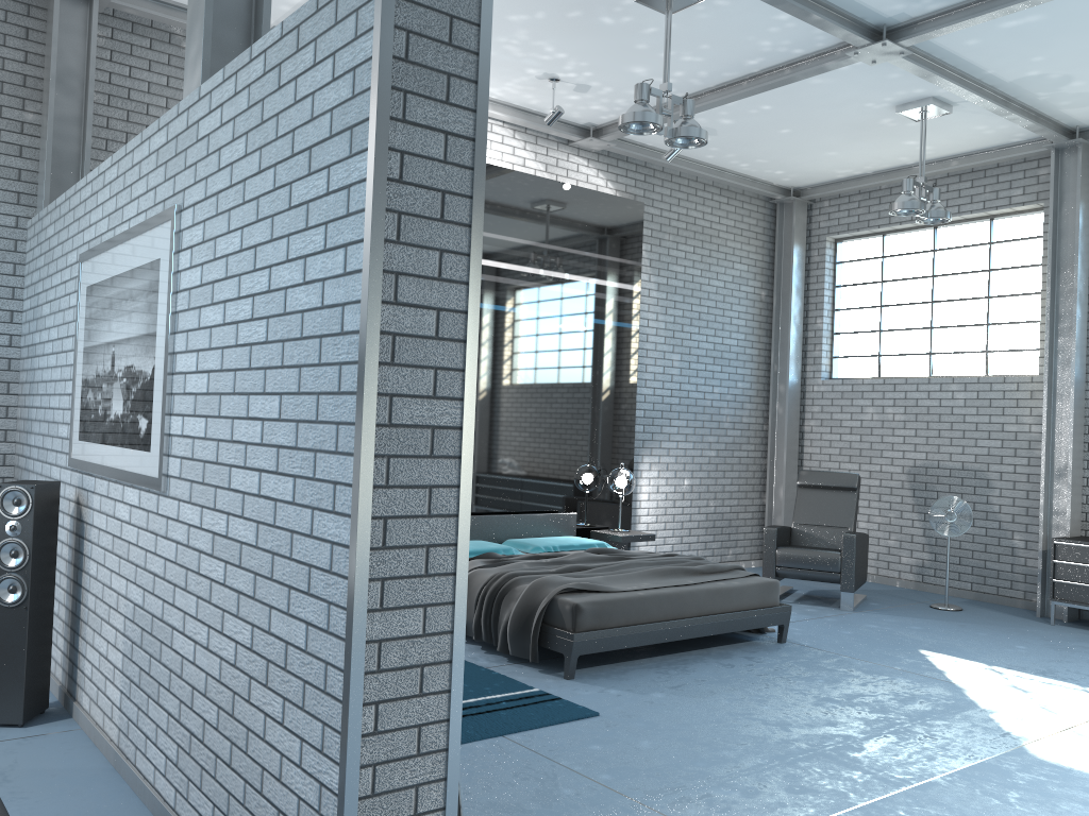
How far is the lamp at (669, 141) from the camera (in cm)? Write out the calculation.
Edge pixels: (672, 122), (671, 161)
Actual size ≈ 33.0 cm
Size in pixels = sqrt((672 - 671)^2 + (161 - 122)^2) = 39 px
Focal length ≈ 940 px
Distance = focal length * actual size / size in pixels = 940 * 33.0 / 39 = 795.4 cm
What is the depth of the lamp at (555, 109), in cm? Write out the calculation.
Edge pixels: (556, 77), (550, 126)
Actual size ≈ 37.4 cm
Size in pixels = sqrt((556 - 550)^2 + (126 - 77)^2) = 49 px
Distance = focal length * actual size / size in pixels = 940 * 37.4 / 49 = 717.5 cm
